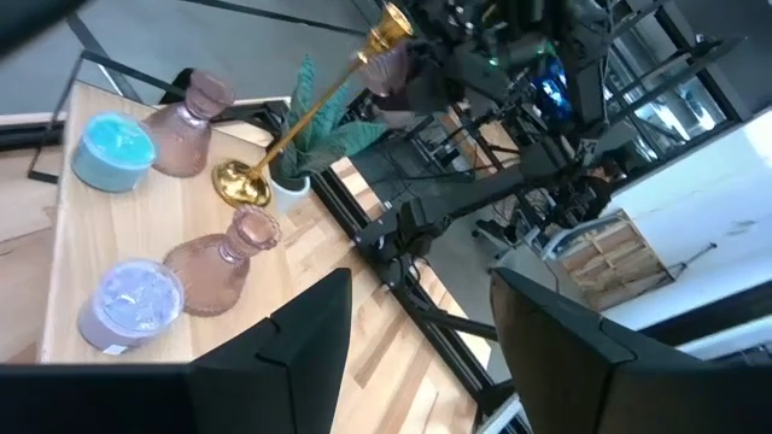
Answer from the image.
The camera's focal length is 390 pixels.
Quick check: fingertips to the shiny gold stemmed holder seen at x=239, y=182, along the approach axis, how far, in cm? Answer: Around 32.0 centimeters
Must the jaws be moved left so they line up with the shiny gold stemmed holder? Answer: Yes
